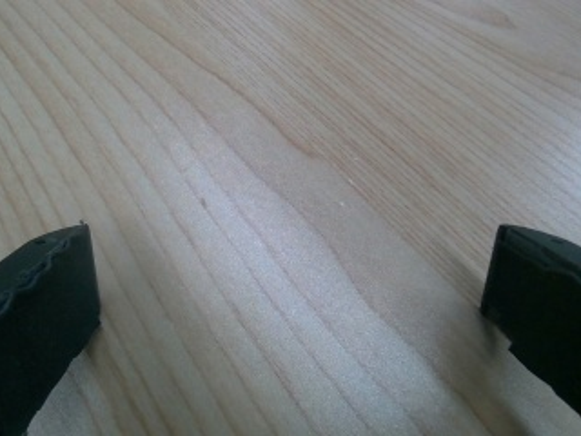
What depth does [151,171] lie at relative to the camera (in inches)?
4.30

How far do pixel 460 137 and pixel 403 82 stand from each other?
0.084 feet

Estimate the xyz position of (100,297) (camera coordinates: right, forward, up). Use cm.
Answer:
(-4.6, 9.1, -1.9)

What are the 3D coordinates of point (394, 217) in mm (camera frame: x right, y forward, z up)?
(28, 108, 0)

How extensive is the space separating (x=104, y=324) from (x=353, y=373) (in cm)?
5.8

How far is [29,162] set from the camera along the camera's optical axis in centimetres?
10.7

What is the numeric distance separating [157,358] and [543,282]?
0.08 metres

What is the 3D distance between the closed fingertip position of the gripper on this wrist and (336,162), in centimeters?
2.6

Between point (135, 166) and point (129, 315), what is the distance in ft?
0.14

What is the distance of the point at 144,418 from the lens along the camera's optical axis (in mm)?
81

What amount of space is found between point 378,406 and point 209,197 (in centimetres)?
6.5

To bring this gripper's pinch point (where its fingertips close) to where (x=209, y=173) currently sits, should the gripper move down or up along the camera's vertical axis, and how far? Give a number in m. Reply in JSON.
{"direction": "up", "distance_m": 0.019}

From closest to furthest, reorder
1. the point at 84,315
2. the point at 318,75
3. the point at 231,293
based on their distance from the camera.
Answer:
the point at 84,315 < the point at 231,293 < the point at 318,75

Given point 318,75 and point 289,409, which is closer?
point 289,409

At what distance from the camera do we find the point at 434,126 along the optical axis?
0.12m

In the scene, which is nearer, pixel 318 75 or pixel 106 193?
pixel 106 193

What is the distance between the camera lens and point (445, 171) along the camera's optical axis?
0.12 meters

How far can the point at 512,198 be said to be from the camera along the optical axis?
4.48 inches

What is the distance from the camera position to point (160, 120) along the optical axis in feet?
0.39

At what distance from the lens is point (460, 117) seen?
126 millimetres

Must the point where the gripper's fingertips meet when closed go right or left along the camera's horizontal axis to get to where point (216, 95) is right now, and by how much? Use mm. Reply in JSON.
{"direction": "left", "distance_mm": 22}

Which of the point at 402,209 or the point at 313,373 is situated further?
the point at 402,209

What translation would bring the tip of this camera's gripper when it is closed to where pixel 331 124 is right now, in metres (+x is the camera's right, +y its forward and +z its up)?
(0.013, 0.008, 0.035)

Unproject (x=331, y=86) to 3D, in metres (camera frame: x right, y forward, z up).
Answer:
(0.013, 0.128, 0.042)

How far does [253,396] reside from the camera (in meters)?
0.09

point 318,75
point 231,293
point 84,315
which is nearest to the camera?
point 84,315
